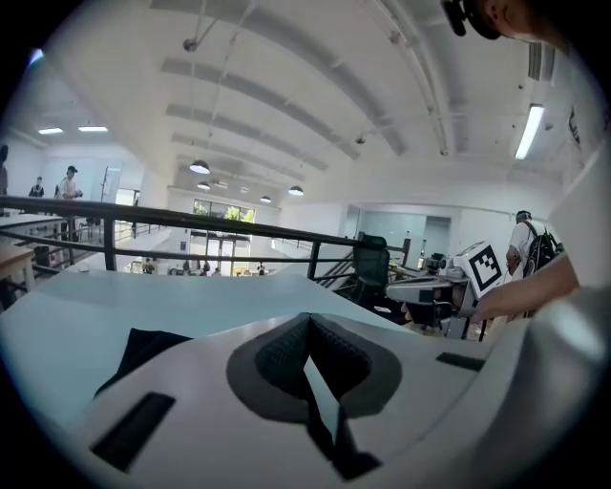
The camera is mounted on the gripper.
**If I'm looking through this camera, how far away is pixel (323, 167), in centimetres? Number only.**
544.0

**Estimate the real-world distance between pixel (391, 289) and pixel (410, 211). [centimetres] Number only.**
593.3

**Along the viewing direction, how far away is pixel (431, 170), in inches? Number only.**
113.7

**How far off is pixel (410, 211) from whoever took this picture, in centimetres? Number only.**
467.2

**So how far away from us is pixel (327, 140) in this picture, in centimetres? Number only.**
364.8

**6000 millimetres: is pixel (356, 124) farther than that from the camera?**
No

